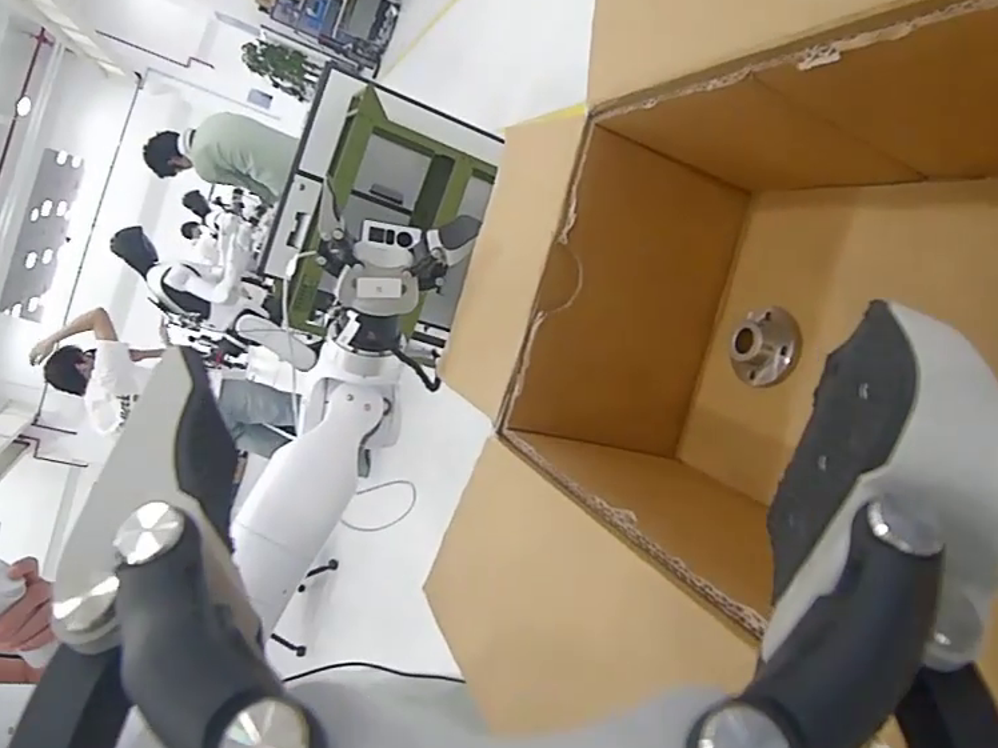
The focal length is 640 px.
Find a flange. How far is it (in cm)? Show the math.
Pixel: (761, 343)
Opposite edges: (765, 308), (765, 387)
Size in the image = 387 - 308 = 79 px
True size ≈ 5.5 cm
Distance = focal length * true size / size in the image = 640 * 5.5 / 79 = 44.6 cm
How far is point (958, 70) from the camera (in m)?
0.24
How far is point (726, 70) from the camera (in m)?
0.31
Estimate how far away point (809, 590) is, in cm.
7.3
